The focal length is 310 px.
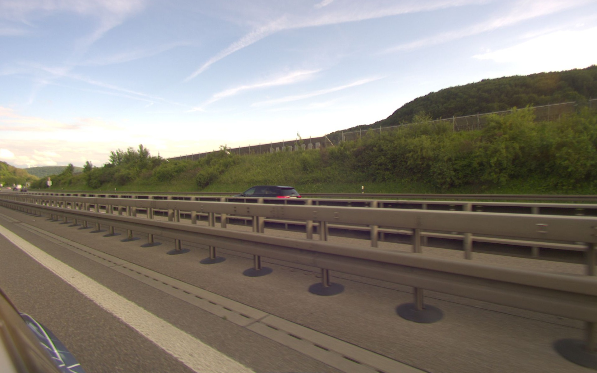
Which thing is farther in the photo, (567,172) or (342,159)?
(342,159)

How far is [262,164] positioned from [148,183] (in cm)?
3089

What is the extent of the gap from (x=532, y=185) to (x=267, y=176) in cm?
2713

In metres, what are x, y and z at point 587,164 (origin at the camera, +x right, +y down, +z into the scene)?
(17.20, -1.21, 18.17)

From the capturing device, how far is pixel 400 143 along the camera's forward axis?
91.5 feet

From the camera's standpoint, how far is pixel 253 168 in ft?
145

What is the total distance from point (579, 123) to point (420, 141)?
1035cm

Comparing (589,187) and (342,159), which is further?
(342,159)

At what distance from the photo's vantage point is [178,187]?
5313 centimetres

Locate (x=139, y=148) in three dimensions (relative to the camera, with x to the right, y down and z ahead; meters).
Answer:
(-37.45, -8.83, 75.34)

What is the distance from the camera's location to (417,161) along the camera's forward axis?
25.6 meters

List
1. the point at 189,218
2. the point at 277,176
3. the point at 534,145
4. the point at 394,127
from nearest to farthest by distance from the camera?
1. the point at 189,218
2. the point at 534,145
3. the point at 394,127
4. the point at 277,176

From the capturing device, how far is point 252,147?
49.6m

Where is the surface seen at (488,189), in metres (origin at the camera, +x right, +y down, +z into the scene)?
(13.97, 0.31, 22.28)

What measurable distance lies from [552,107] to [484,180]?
11234 mm

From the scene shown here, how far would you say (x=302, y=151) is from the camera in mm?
41493

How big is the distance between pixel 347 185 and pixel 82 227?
23514 mm

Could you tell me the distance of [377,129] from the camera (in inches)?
1375

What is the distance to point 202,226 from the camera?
1120cm

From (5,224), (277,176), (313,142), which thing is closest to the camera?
(5,224)

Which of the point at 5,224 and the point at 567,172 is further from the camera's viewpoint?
the point at 567,172

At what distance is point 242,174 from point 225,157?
10.3 meters

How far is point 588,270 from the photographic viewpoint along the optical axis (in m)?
2.48
